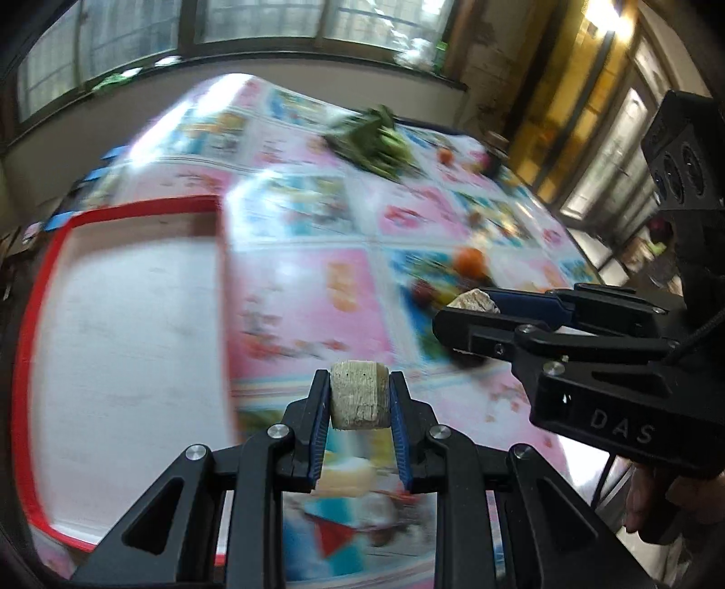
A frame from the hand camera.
The point at (313, 439) or the point at (262, 386): which one is farther away from the camera? Answer in a sentence.
Seen from the camera, of the point at (313, 439) and the point at (262, 386) the further one is the point at (262, 386).

From where this photo was taken, how far away is the point at (321, 304)? Tell me briefly.
The point at (321, 304) sits 9.0 in from the camera.

Which of these two is further from the camera: the point at (596, 244), the point at (427, 385)? Answer in a sentence.
Checking the point at (596, 244) against the point at (427, 385), the farther from the camera turns out to be the point at (596, 244).

If you stretched a string from the point at (370, 283) straight to the point at (321, 304), how long would it be? Answer in a sentence.
The actual distance between the point at (370, 283) and the point at (321, 304) is close to 2.0 in.

Please report the distance between the lens and the point at (370, 283). Answer in a sentence.
The distance between the lens and the point at (370, 283) is 9.9 in.

camera to the point at (185, 279) distance pls
Tell me briefly.
The depth of the point at (185, 279) is 8.1 in.

